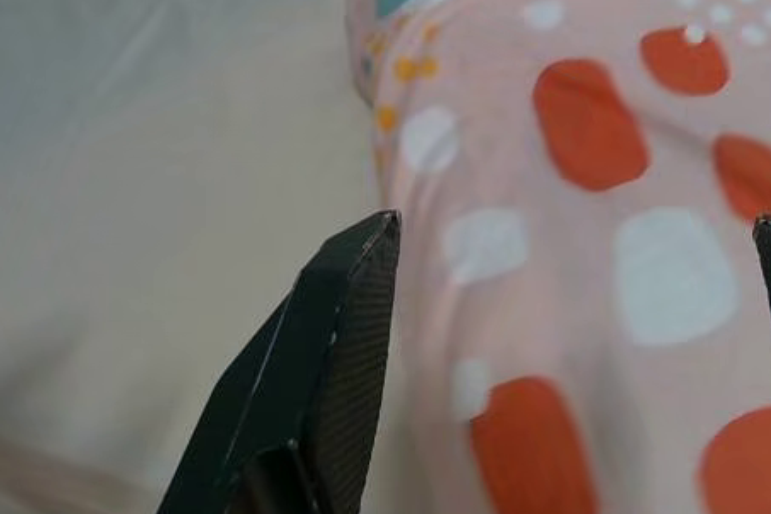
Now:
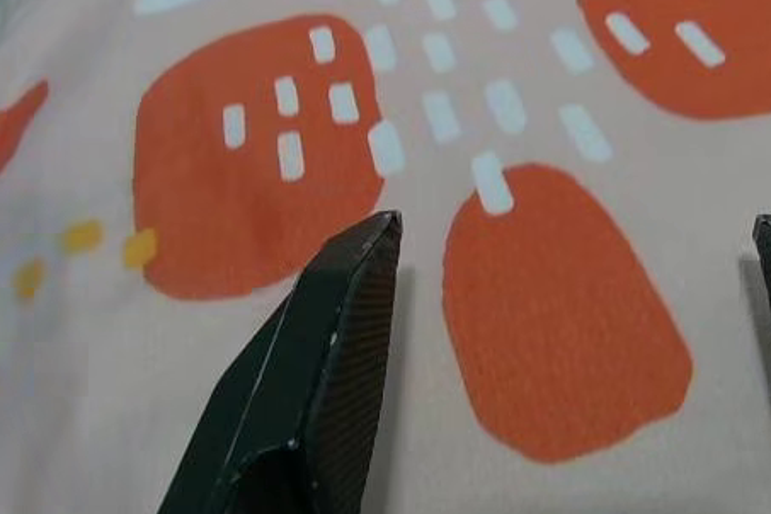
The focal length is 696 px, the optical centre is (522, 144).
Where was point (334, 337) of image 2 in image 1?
on the gripper
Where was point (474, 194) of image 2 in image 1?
out of view
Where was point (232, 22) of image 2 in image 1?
[748, 396]
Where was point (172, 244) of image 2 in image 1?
out of view
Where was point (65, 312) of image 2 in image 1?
out of view
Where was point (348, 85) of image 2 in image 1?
out of view
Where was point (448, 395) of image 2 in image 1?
out of view
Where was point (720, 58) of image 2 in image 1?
out of view
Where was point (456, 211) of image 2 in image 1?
out of view
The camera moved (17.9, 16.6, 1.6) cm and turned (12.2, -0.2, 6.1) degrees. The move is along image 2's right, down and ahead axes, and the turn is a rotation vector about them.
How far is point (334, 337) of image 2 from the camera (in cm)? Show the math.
Match in image 1: it moves with the camera, so can't triangulate
Depth ≈ 7.7 cm
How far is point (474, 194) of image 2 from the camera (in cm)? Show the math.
Match in image 1: out of view, so can't triangulate
Depth ≈ 14.5 cm
